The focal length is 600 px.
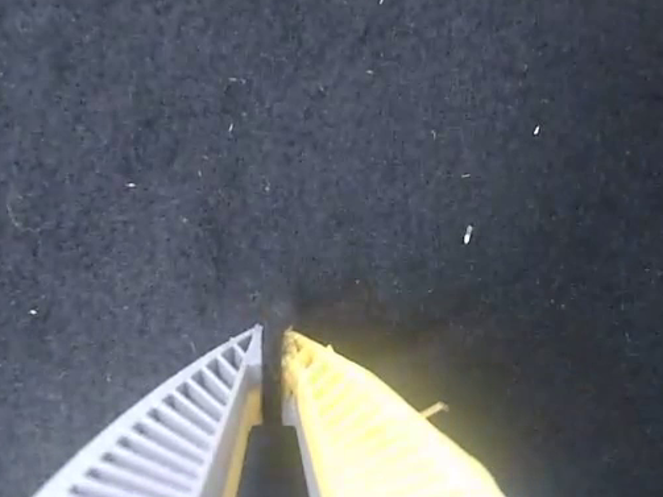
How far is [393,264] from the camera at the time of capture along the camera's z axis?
0.447 feet

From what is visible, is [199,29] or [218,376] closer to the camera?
[218,376]

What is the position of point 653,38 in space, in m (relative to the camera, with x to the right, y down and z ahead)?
(0.073, -0.048, 0.138)

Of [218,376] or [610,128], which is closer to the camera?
[218,376]

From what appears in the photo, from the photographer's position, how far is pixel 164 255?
13.5 cm

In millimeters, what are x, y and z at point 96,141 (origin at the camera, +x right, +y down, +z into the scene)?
(-55, -25, 140)

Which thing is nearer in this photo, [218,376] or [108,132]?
[218,376]

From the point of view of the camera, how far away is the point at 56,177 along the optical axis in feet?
0.46

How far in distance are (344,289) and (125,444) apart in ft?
0.19

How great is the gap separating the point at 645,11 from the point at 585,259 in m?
0.06

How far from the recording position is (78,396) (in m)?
0.13

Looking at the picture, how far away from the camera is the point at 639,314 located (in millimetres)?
134

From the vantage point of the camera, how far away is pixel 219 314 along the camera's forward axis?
130 mm

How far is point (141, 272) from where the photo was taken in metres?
0.13

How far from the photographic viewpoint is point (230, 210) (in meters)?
0.14

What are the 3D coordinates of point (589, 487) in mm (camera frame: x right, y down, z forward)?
(56, 52, 131)

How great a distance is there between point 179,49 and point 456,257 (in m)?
0.08

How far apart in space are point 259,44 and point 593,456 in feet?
0.39

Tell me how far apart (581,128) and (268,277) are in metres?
0.08

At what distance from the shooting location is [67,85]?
0.14 m

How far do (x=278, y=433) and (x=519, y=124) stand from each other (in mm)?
87
